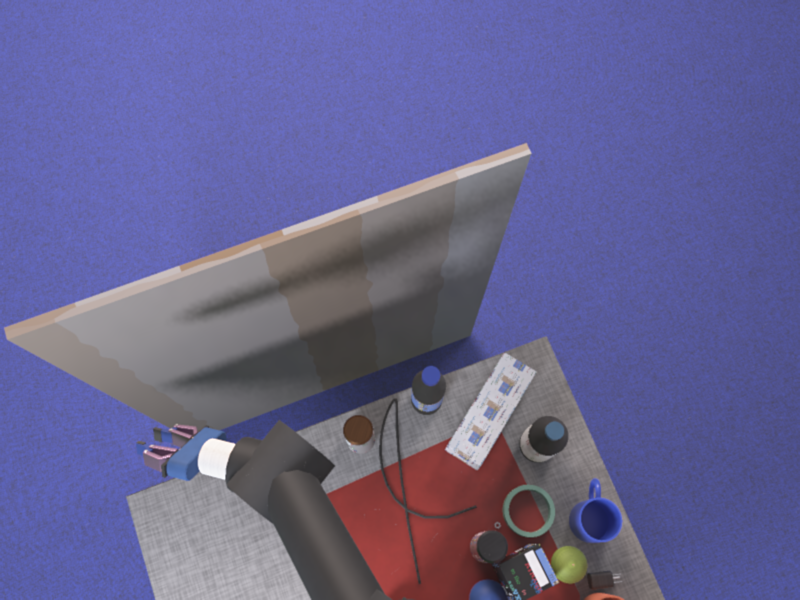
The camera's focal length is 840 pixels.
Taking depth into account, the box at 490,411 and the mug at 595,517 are 0.9 ft apart.
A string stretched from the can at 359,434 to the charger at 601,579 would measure 1.6 ft.
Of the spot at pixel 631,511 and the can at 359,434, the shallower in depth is the can at 359,434.
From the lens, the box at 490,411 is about 5.0 ft away.
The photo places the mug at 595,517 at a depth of 5.0 ft.
